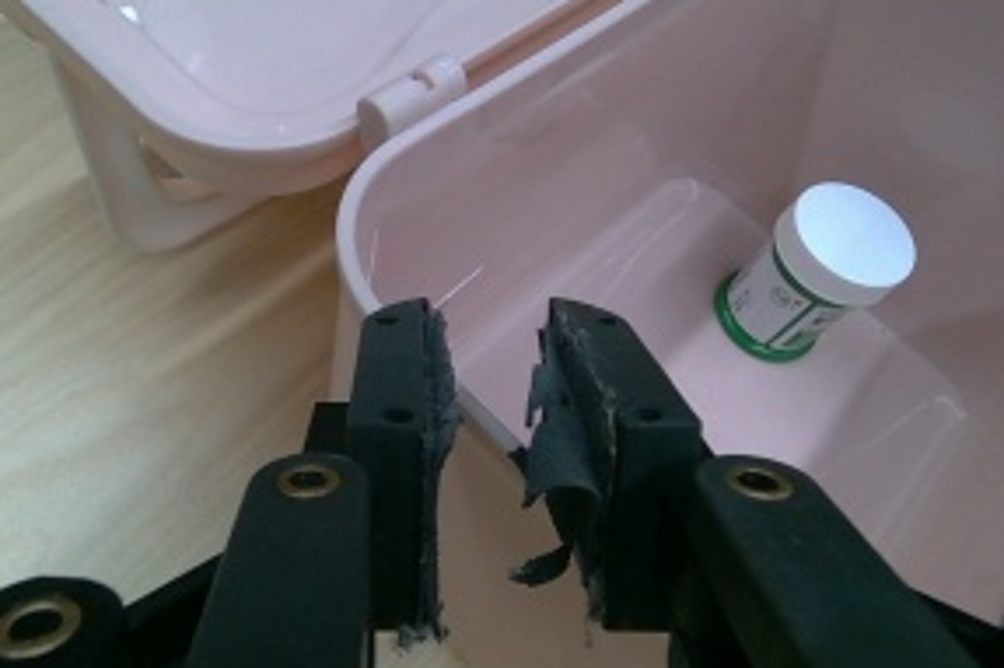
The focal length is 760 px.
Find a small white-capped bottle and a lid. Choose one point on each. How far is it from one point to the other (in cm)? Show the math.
Small white-capped bottle: at (837, 257), depth ≈ 23.1 cm
Lid: at (232, 19), depth ≈ 18.8 cm
Offset in the image plane ≈ 18.2 cm
Depth offset = 23.1 − 18.8 = 4.3 cm
Distance = √(offset in the image plane² + depth offset²) = √(18.2² + 4.3²) = 18.7 cm
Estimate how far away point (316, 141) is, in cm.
13.6
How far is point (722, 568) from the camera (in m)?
0.065
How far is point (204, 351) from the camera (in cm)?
24.2
